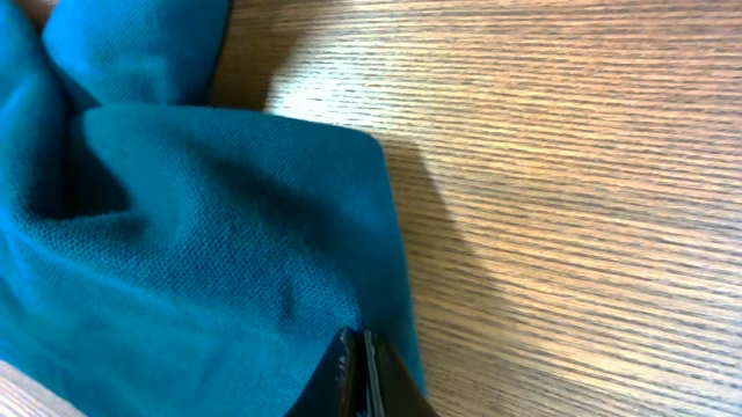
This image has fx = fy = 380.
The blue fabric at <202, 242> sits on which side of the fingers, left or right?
left
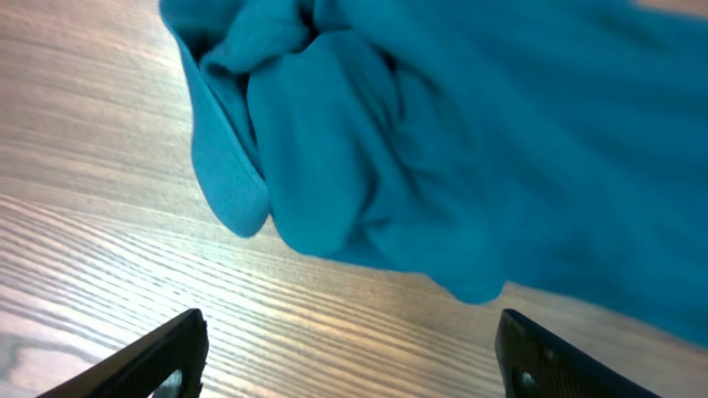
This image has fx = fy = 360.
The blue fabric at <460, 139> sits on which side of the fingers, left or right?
right
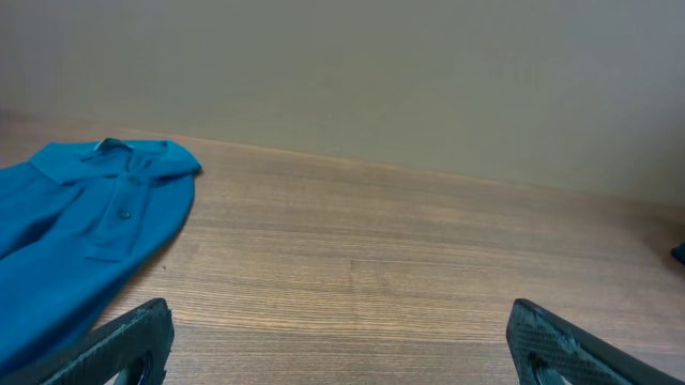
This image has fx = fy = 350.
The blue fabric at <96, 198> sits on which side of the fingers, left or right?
left
